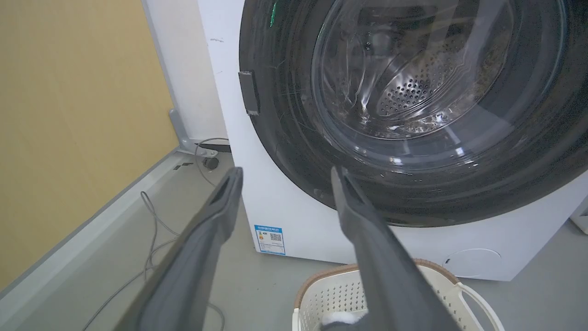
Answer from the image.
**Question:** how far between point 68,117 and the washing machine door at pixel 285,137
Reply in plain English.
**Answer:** Straight-line distance, point 68,117 to the washing machine door at pixel 285,137: 26.7 in.

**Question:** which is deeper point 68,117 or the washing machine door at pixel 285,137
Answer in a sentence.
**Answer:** Of point 68,117 and the washing machine door at pixel 285,137, the one sitting further away is point 68,117.

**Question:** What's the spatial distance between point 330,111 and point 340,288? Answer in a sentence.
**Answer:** The distance separating point 330,111 and point 340,288 is roughly 13.5 in.

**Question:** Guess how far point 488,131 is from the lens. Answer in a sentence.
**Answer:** The estimated depth of point 488,131 from the camera is 12.9 in.

